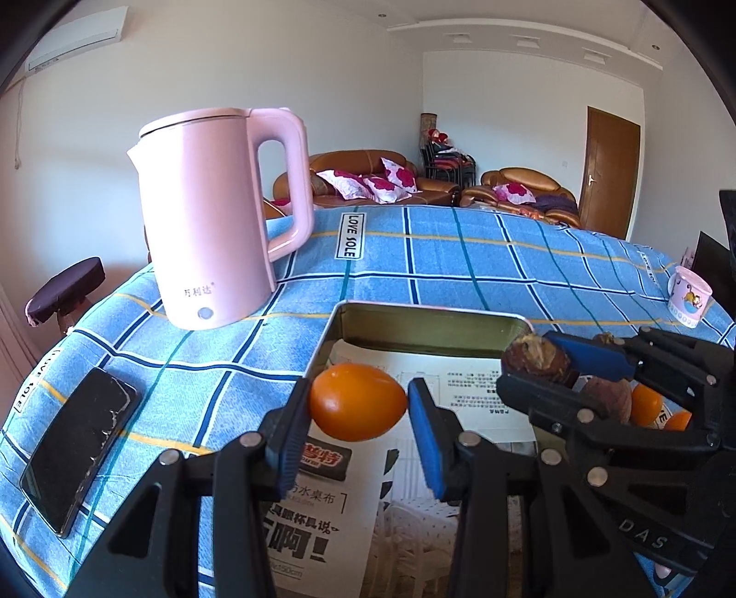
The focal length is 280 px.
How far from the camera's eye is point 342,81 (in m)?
2.283

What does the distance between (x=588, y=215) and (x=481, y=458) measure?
452.7 centimetres

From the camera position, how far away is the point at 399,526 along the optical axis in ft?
0.374

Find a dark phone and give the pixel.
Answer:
(76, 449)

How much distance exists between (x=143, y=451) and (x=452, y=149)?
4.225 metres

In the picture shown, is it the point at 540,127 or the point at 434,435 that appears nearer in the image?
the point at 434,435

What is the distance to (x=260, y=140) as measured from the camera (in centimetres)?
22.7

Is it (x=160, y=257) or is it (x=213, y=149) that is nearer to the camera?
(x=213, y=149)

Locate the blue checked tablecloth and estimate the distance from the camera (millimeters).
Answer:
(460, 258), 345 millimeters

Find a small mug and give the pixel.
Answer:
[689, 297]

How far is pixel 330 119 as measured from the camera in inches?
94.89

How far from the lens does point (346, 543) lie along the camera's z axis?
106 millimetres

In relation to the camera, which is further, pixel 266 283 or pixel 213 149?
pixel 266 283

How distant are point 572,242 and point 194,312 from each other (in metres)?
0.551

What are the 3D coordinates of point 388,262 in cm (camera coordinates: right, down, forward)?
(3.5, -6.3, 34.0)

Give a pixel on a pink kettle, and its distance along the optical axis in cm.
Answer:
[216, 216], 22.2 cm

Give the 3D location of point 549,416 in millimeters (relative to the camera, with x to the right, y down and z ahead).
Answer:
(73, 39, 85)

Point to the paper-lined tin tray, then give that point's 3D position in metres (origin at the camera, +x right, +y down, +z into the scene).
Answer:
(428, 322), at (0.052, 0.006, 0.209)

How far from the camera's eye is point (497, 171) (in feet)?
10.462

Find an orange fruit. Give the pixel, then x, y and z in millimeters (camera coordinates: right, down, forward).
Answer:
(358, 400), at (-1, 32, 100)

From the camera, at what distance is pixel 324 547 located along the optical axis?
0.338ft

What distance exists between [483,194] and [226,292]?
134.27 inches

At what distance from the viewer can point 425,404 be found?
0.313 ft
